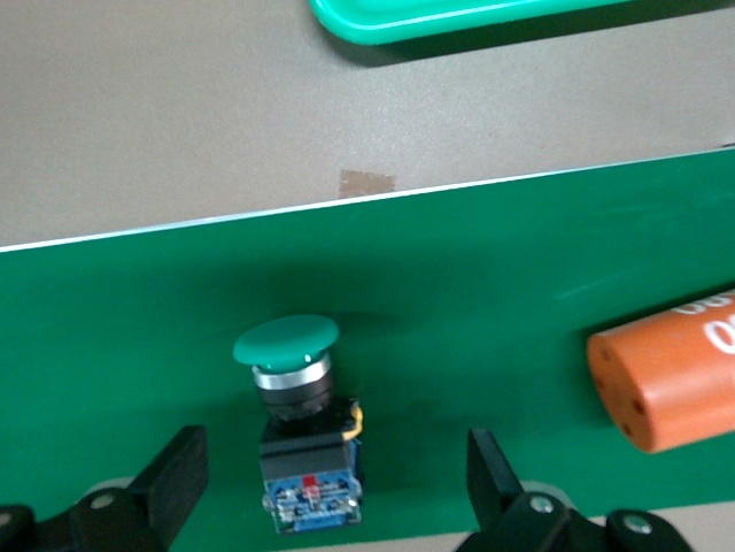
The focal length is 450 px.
Do you think the green-capped button @ (301,431) or the spot at pixel (200,144) is closer to the camera? Reply in plain English.
From the camera's viewpoint, the closer of the green-capped button @ (301,431) and the spot at pixel (200,144) is the green-capped button @ (301,431).
Which is closer to the camera if you compare the spot at pixel (6,259) and the spot at pixel (507,35)? Reply in plain English.
Comparing the spot at pixel (6,259) with the spot at pixel (507,35), the nearer to the camera is the spot at pixel (6,259).
Give the depth of the spot at pixel (472,207) relative to the camera. Measure in meters. Reply in plain English.
The estimated depth of the spot at pixel (472,207) from the camera is 0.171 meters.
